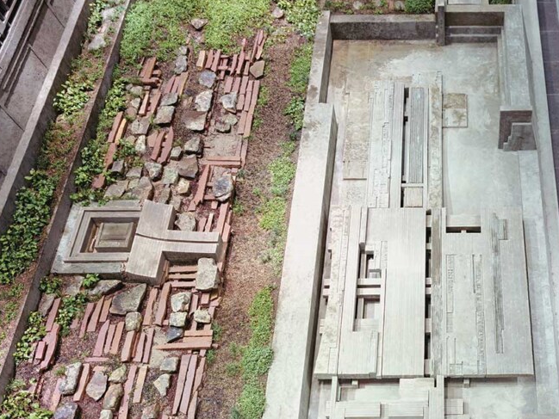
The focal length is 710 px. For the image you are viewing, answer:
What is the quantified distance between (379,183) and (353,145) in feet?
3.27

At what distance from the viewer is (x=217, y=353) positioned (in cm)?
859

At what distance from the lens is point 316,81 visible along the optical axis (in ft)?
35.2

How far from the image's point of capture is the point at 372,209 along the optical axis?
930 centimetres

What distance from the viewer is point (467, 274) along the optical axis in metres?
8.49

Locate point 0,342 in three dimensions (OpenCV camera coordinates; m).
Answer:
(-3.17, 1.57, 8.88)

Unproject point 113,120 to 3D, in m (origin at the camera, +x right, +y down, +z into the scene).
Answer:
(-2.30, -1.24, 10.82)

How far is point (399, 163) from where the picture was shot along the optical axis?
9720mm

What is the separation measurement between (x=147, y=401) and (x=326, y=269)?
2.63 meters

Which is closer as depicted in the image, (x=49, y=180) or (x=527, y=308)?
(x=527, y=308)

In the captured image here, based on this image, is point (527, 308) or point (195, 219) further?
point (195, 219)

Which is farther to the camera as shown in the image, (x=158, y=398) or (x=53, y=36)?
(x=53, y=36)

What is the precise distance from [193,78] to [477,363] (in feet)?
20.1

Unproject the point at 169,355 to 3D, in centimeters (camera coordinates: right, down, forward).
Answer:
(-128, 174, 867)

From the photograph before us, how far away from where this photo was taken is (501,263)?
8464 mm

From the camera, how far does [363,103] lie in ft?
35.8

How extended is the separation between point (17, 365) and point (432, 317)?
4872 mm

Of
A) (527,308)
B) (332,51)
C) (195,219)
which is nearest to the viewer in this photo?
(527,308)

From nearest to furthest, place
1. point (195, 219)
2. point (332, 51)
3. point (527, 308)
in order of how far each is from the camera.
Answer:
1. point (527, 308)
2. point (195, 219)
3. point (332, 51)

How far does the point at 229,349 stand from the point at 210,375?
37cm

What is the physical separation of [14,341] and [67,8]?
5.25 m

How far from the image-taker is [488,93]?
1059cm

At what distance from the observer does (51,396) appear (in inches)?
340
